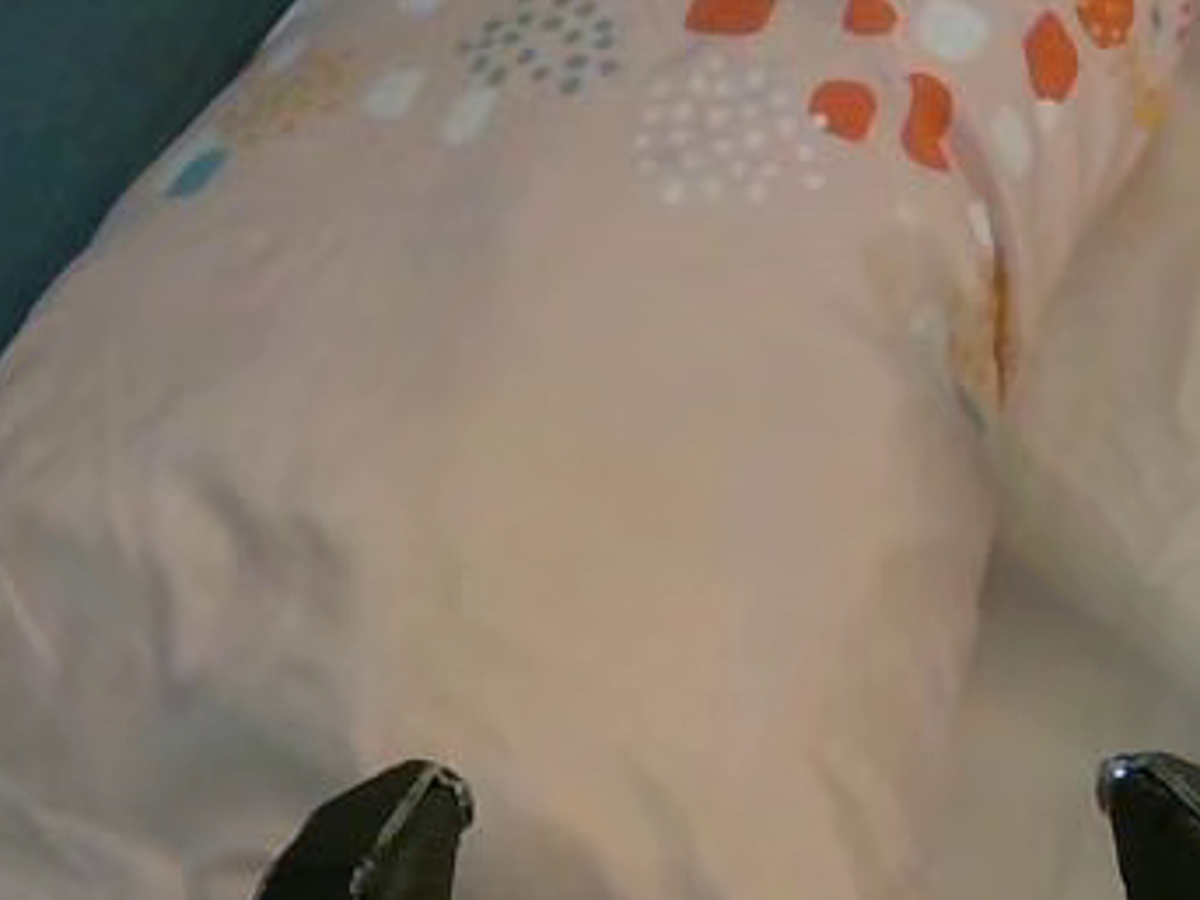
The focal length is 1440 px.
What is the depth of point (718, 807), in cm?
38.4
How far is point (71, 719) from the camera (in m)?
0.461
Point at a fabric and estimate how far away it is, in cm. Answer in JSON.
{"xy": [502, 404], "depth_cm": 42.0}
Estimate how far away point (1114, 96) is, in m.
0.523
